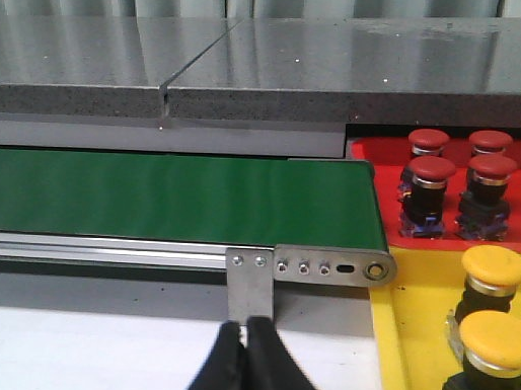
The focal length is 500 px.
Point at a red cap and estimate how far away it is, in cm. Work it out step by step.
Pixel: (434, 168)
Edge pixels: (410, 168), (455, 168)
Size in the image = 455 − 410 = 45 px
Actual size ≈ 3.6 cm
Depth = focal length × actual size ÷ size in the image = 500 × 3.6 ÷ 45 = 40.0 cm
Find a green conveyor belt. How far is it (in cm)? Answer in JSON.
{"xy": [231, 201], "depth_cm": 39.6}
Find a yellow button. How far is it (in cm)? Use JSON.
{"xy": [502, 339], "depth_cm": 24.5}
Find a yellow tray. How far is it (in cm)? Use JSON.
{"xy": [412, 307], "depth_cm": 38.3}
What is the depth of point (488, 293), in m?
0.302
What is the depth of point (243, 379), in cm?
8.8
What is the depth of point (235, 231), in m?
0.356
